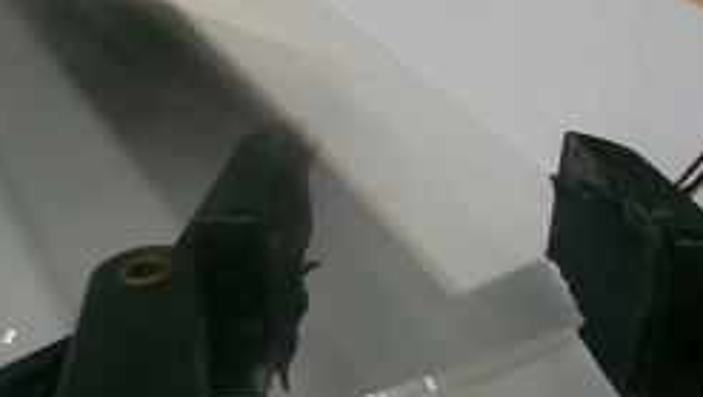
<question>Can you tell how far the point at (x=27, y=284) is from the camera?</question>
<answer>Around 16.4 cm.</answer>
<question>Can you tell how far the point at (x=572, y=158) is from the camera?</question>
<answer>Around 10.0 cm.</answer>
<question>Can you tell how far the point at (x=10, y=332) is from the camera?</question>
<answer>Around 15.5 cm.</answer>
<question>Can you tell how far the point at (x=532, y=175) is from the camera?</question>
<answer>Around 20.2 cm.</answer>
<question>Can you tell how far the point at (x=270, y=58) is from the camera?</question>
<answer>Around 23.4 cm.</answer>
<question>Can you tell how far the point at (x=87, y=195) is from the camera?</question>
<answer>Around 18.5 cm.</answer>
